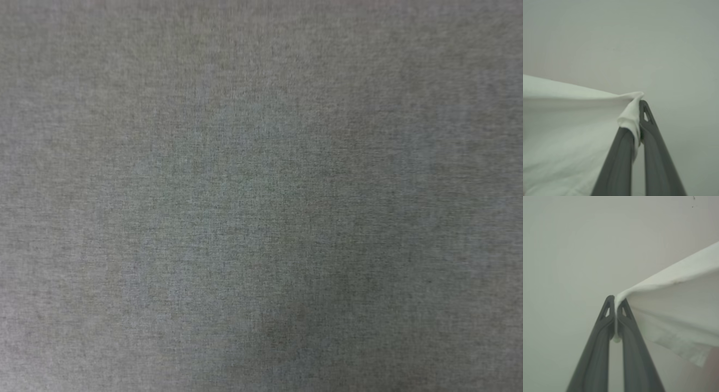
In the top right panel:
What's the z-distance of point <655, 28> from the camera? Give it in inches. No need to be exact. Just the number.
9

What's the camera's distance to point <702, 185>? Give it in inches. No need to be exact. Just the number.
12

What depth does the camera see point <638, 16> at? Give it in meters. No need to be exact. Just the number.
0.25

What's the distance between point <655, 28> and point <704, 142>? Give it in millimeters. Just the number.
262

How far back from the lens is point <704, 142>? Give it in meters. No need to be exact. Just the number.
0.28

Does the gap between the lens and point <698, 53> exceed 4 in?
yes

